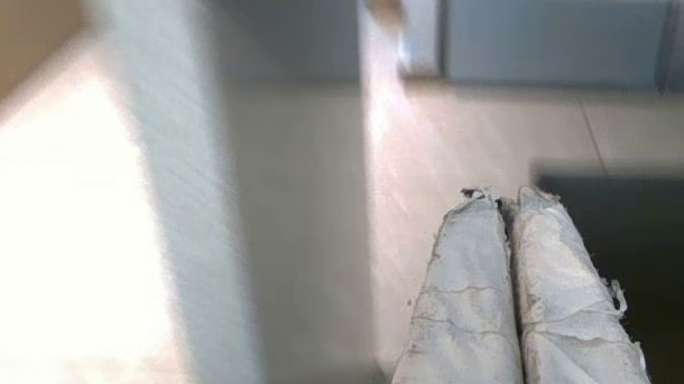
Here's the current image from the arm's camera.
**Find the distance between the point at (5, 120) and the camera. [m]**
2.062

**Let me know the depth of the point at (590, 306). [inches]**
3.9

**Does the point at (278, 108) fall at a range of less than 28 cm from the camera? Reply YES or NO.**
NO

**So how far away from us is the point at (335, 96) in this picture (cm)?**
62.6

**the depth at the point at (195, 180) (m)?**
0.348

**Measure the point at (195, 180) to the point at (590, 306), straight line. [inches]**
10.6

